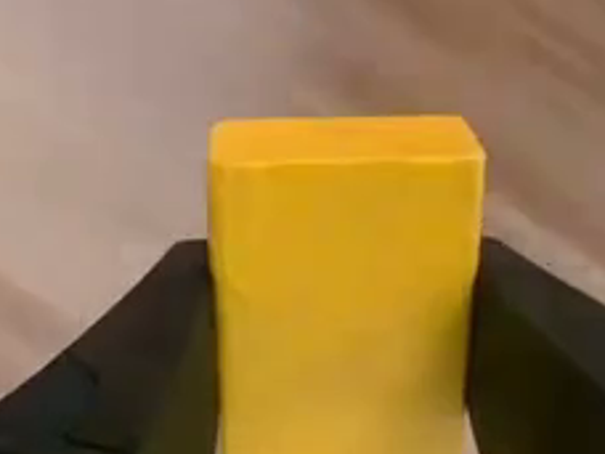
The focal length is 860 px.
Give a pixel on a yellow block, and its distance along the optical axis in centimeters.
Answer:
[348,346], 9.6 centimeters

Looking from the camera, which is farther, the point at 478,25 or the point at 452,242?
the point at 478,25

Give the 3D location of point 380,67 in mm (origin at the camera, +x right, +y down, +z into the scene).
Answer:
(12, -25, 132)

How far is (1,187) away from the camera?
156 millimetres

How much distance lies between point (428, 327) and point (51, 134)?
83 millimetres

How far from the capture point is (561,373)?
0.08 m

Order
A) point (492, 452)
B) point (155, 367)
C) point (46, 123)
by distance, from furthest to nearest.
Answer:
point (46, 123)
point (492, 452)
point (155, 367)

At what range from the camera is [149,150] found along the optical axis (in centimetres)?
14.6

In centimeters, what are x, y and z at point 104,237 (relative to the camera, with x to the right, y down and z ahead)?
(-3.6, 0.2, 15.4)

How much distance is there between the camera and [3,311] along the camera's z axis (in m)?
0.17

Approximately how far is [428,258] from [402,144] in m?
0.01

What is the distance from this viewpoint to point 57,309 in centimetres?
16.2

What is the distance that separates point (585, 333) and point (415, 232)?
0.064 ft

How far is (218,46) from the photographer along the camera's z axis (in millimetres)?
137

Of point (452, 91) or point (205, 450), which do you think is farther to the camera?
point (452, 91)

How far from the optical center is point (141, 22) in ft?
0.45

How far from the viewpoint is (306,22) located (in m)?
0.13
